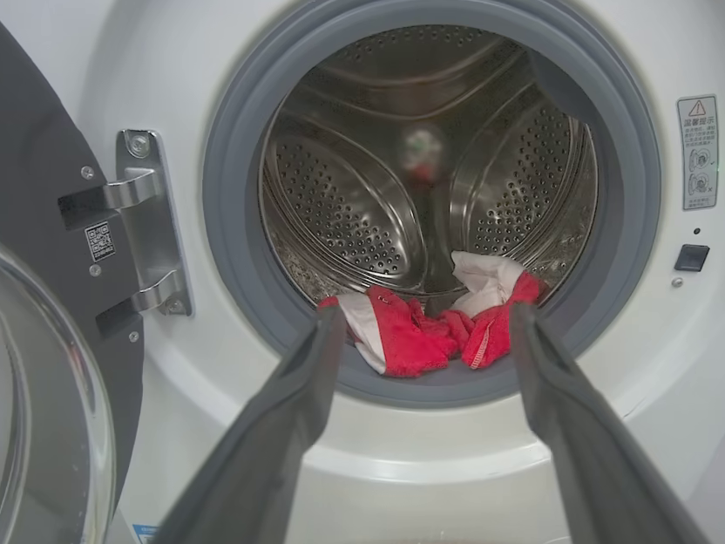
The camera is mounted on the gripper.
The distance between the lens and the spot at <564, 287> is 14.5 inches.
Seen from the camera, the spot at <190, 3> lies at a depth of 10.4 inches.
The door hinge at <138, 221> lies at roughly 12.4 inches from the camera.
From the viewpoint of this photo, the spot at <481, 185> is 25.0 inches away.
